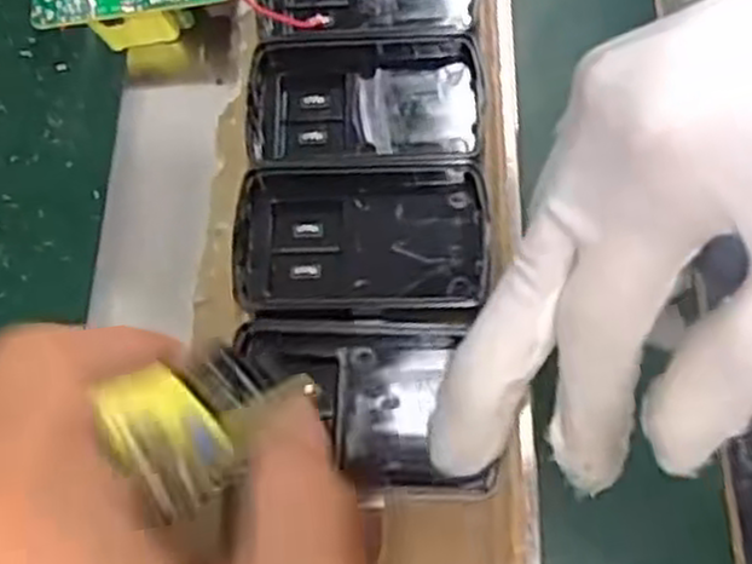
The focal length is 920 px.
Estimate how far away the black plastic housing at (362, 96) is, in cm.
27.9
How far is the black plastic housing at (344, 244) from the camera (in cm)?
25.9
